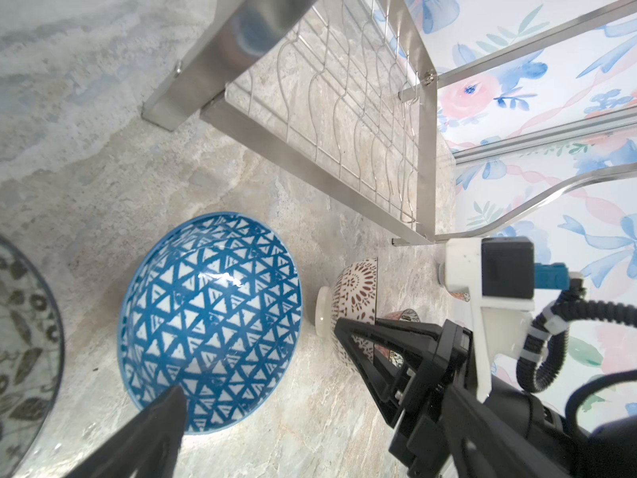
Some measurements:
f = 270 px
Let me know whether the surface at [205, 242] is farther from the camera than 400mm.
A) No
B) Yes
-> A) No
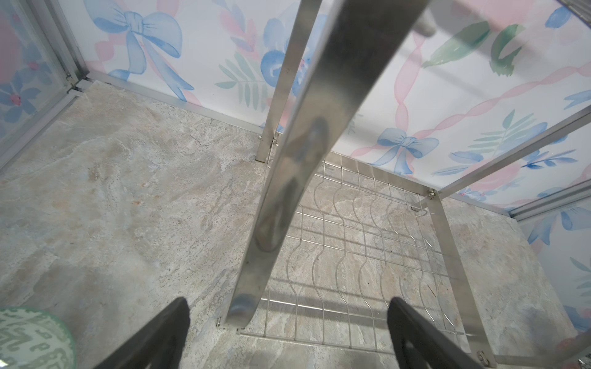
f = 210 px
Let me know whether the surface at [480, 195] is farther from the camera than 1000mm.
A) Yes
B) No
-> B) No
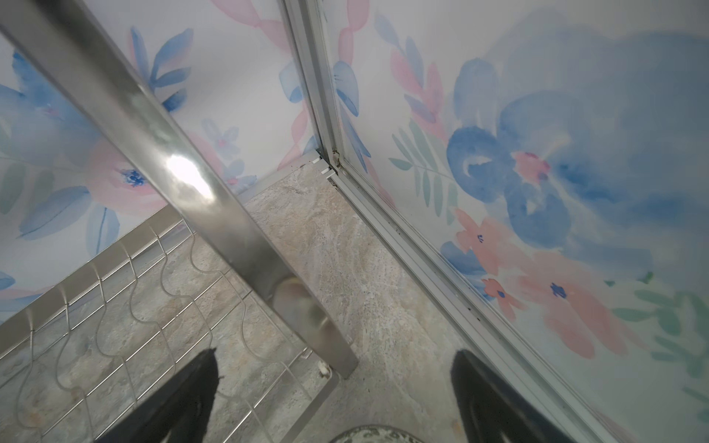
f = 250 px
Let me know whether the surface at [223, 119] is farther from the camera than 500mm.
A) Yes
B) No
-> B) No
